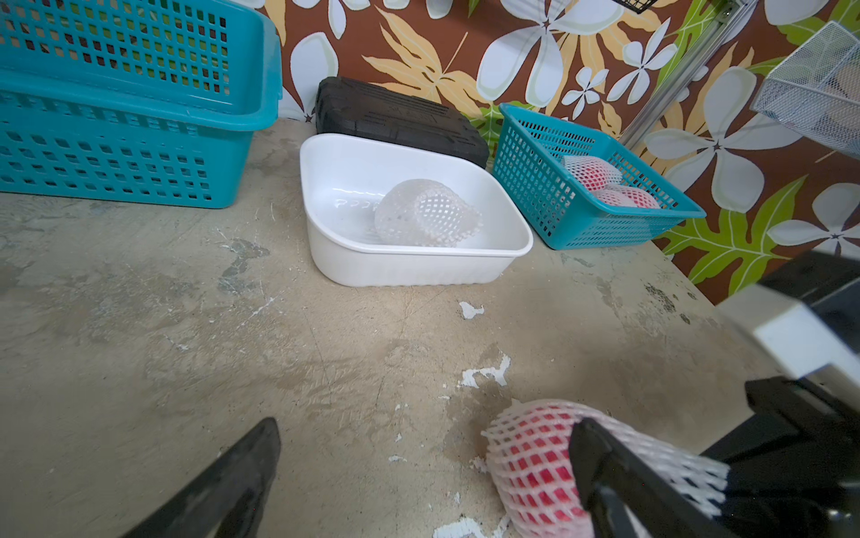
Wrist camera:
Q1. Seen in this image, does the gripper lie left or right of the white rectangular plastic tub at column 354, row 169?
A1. Right

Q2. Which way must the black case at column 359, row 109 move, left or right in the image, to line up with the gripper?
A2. Right

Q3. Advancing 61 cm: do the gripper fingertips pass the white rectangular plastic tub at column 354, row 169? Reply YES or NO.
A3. YES

